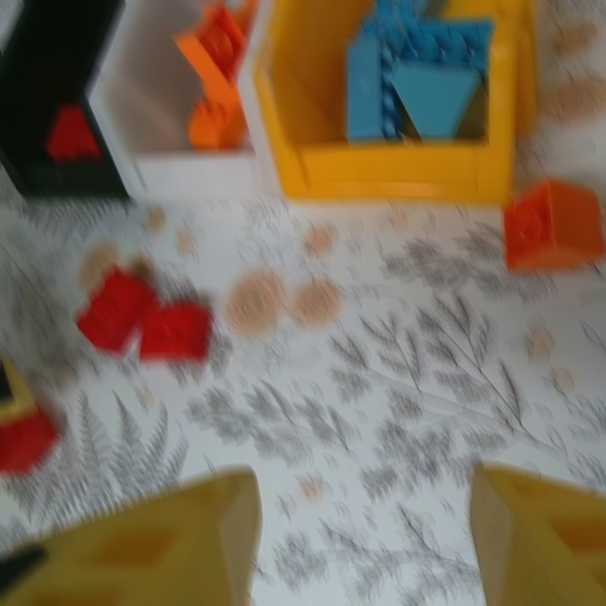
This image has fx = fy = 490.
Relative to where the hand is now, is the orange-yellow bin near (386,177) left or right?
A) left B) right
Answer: B
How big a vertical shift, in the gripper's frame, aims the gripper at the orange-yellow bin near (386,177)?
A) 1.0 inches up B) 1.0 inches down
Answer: A
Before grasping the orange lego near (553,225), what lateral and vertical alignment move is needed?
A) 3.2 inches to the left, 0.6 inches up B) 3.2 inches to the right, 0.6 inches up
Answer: B
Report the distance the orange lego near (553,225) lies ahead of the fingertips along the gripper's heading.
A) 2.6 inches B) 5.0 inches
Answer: B
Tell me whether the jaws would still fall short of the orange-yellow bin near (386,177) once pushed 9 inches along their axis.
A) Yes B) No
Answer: B
